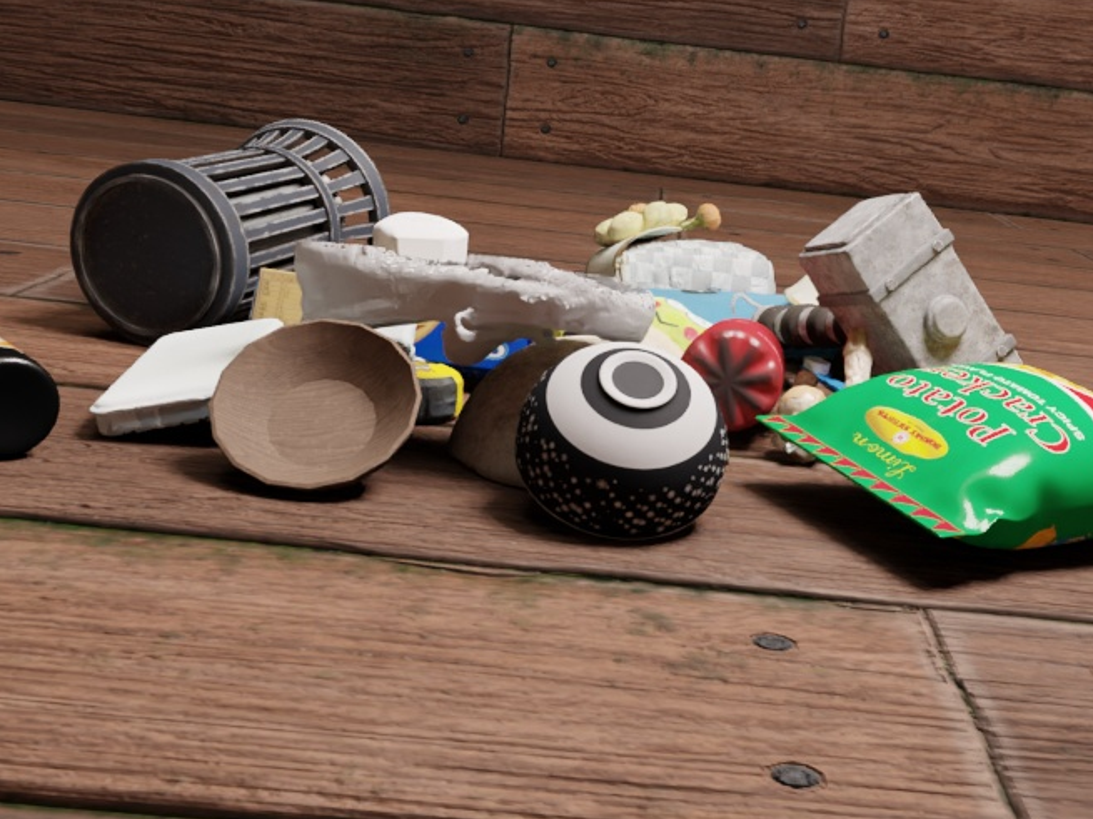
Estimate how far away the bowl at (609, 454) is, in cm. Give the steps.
Edges: (514, 442), (728, 442)
Real size across the view ≈ 11.9 cm
Size in the image = 728 - 514 = 214 px
Focal length ≈ 1530 px
Depth = focal length · real size / size in the image = 1530 · 11.9 / 214 = 85.1 cm
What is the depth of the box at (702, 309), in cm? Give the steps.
Edges: (647, 339), (846, 338)
Real size across the view ≈ 18.1 cm
Size in the image = √((846 - 647)² + (339 - 338)²) = 199 px
Depth = focal length · real size / size in the image = 1530 · 18.1 / 199 = 139.2 cm
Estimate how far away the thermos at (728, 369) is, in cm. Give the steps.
Edges: (713, 323), (770, 413)
Real size across the view ≈ 8.0 cm
Size in the image = √((770 - 713)² + (413 - 323)²) = 107 px
Depth = focal length · real size / size in the image = 1530 · 8.0 / 107 = 114.4 cm
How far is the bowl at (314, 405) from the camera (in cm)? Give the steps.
Edges: (209, 403), (420, 403)
Real size across the view ≈ 12.1 cm
Size in the image = 420 - 209 = 211 px
Depth = focal length · real size / size in the image = 1530 · 12.1 / 211 = 87.7 cm
